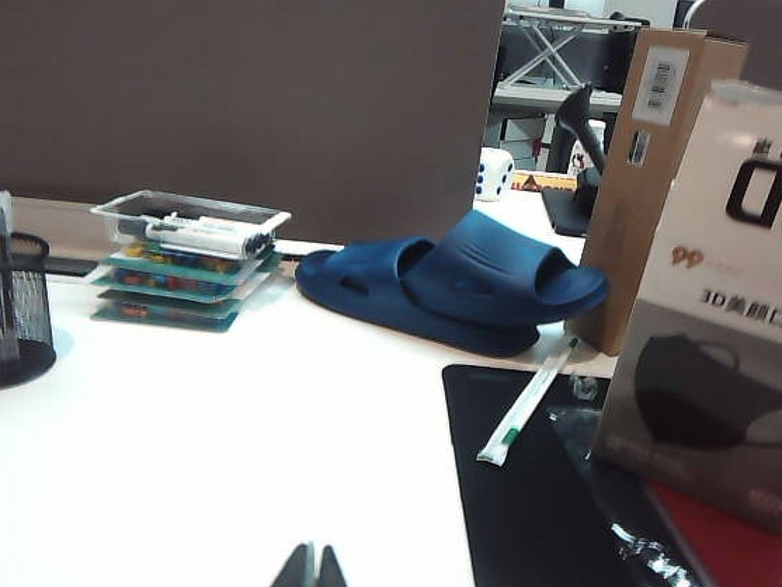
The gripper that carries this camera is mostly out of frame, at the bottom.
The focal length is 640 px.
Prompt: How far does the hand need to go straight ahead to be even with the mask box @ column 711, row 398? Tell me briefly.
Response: Roughly 24.8cm.

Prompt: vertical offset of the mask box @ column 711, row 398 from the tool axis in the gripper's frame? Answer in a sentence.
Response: It's 16.7cm down.

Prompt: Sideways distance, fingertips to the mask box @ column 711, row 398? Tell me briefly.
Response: Should be 20.9cm to the right.

